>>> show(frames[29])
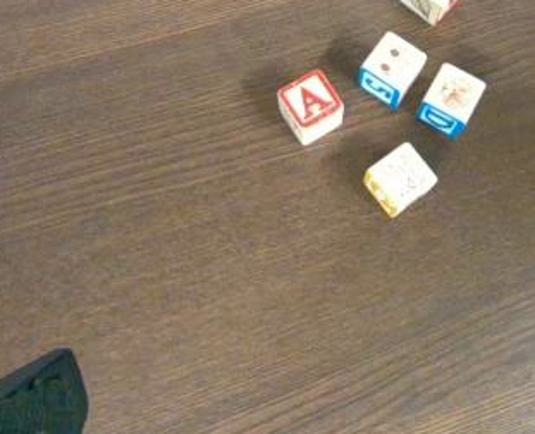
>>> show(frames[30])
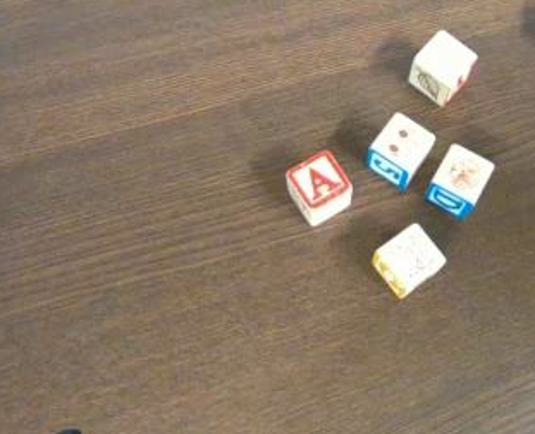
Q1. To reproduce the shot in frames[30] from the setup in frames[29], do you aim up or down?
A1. up

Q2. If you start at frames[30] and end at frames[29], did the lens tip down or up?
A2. down

